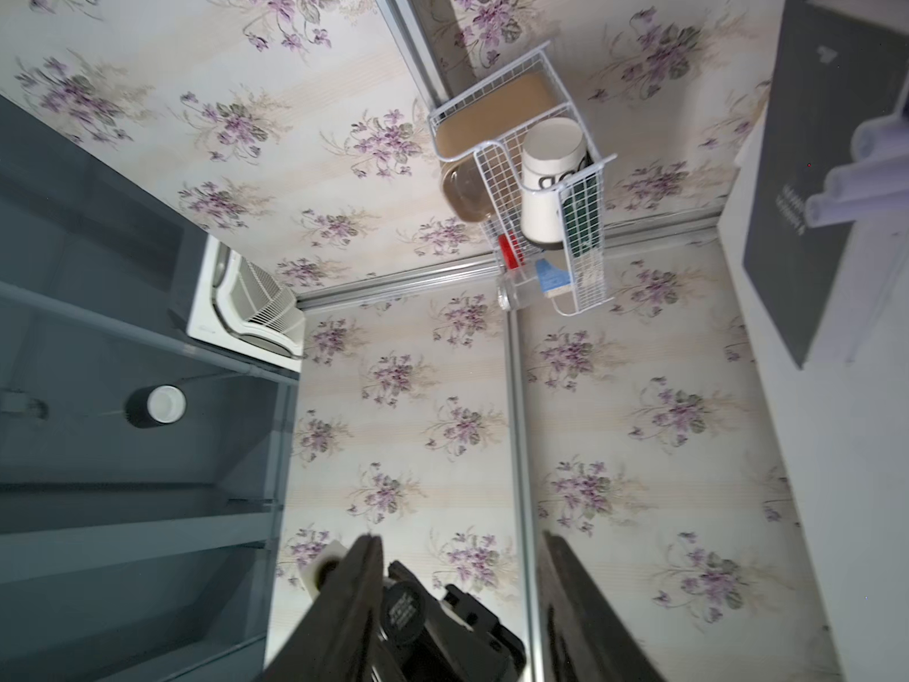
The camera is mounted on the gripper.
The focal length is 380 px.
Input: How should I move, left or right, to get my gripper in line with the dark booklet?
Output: To center on the dark booklet, the arm must translate right.
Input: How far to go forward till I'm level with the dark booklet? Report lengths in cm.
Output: To be level with the dark booklet, the gripper must still advance 26.9cm.
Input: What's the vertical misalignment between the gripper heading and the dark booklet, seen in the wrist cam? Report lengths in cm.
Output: Relative to where the jaws point in the wrist view, the dark booklet is 13.3cm up.
